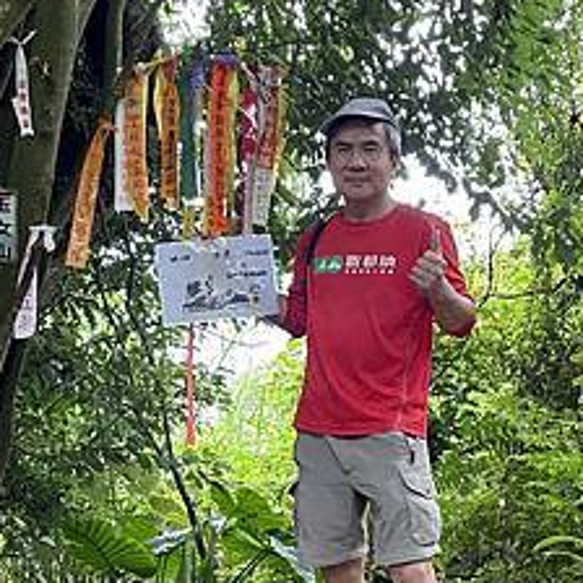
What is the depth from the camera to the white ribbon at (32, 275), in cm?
376.3
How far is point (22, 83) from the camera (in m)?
3.46
